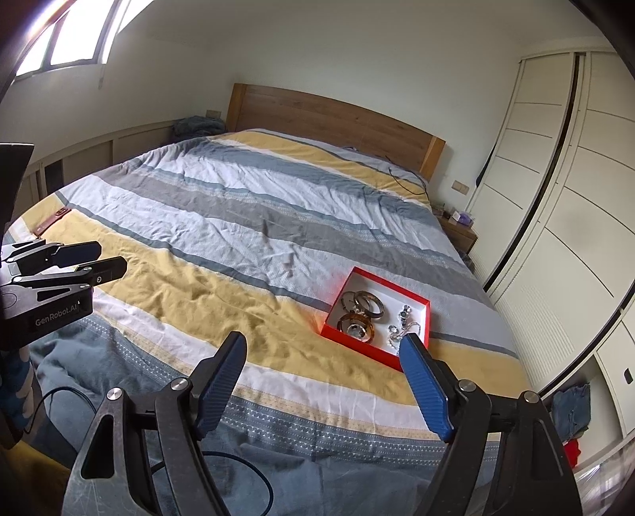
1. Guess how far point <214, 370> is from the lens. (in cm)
8.0 centimeters.
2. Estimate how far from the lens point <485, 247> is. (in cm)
159.9 centimeters.
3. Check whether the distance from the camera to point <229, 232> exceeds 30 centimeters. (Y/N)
Y.
